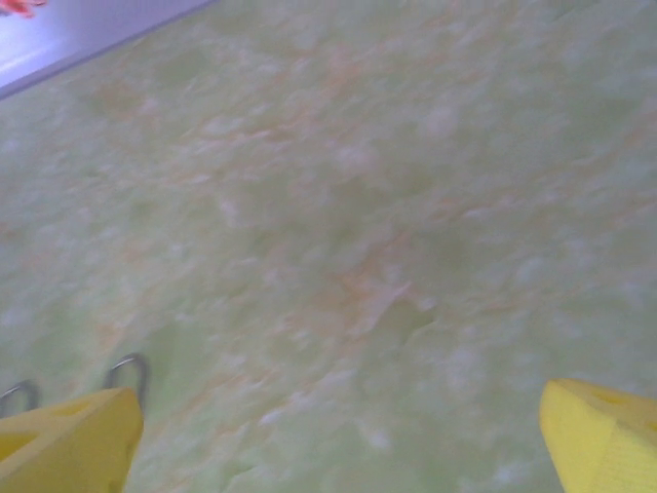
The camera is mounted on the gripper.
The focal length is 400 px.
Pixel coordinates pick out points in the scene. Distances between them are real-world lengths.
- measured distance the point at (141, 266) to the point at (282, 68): 234mm.
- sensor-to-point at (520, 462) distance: 231mm.
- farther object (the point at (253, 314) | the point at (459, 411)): The point at (253, 314).
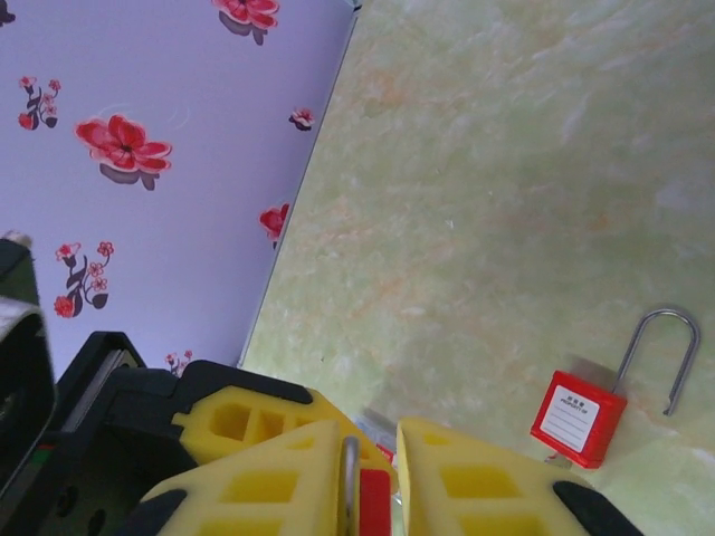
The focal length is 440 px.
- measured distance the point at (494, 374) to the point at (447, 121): 254mm.
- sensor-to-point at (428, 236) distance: 418mm.
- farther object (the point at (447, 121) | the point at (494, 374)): The point at (447, 121).
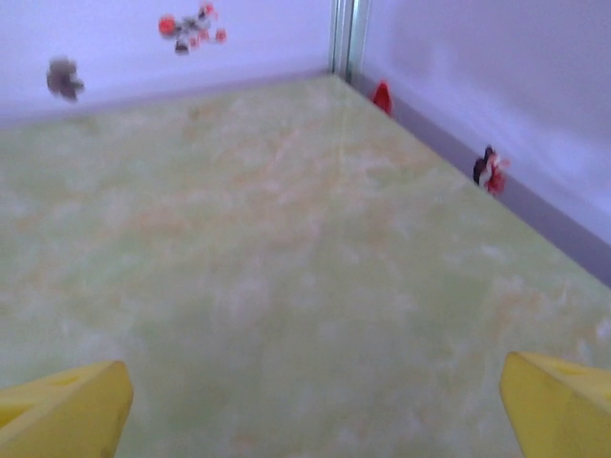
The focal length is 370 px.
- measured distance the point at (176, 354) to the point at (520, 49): 318mm.
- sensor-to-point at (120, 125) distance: 352mm.
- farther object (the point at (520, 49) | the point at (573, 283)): The point at (520, 49).
